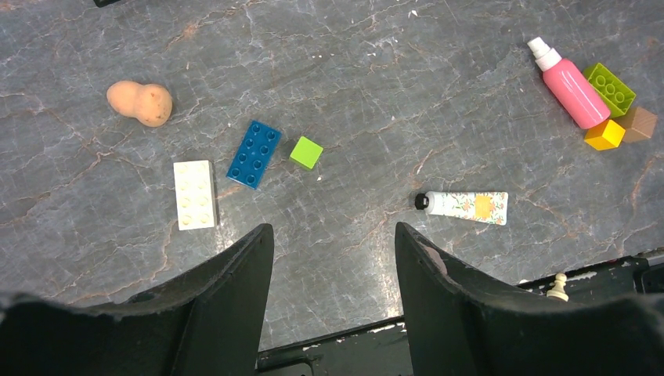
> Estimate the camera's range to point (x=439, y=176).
About 38.0 cm
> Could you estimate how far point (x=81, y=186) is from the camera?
About 31.6 cm
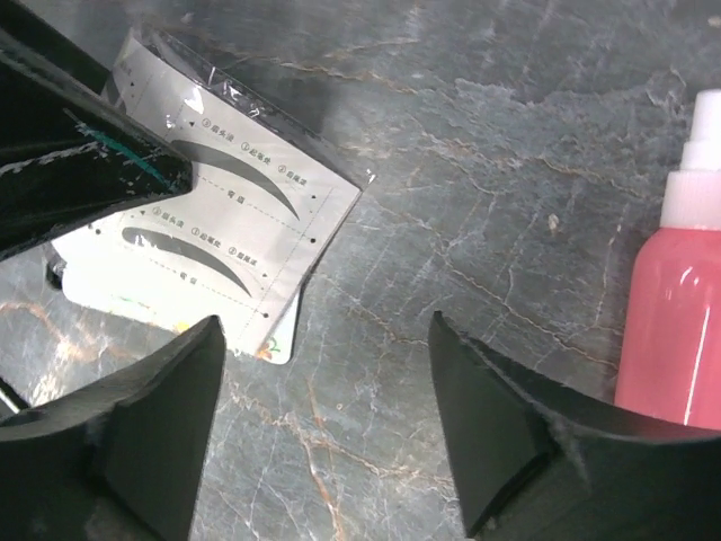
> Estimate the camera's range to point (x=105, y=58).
About 21.3 cm
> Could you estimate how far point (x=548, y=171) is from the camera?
About 17.1 cm
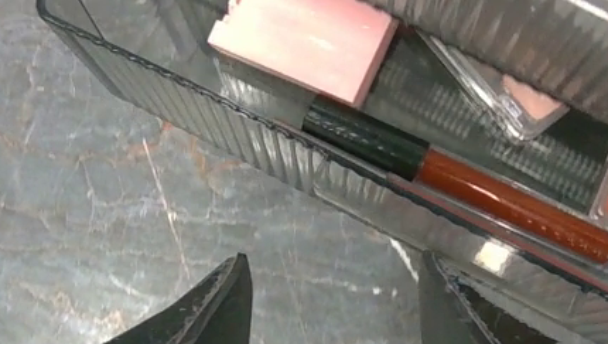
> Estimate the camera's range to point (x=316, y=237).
About 25.0 cm
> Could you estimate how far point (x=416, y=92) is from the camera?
About 23.8 cm
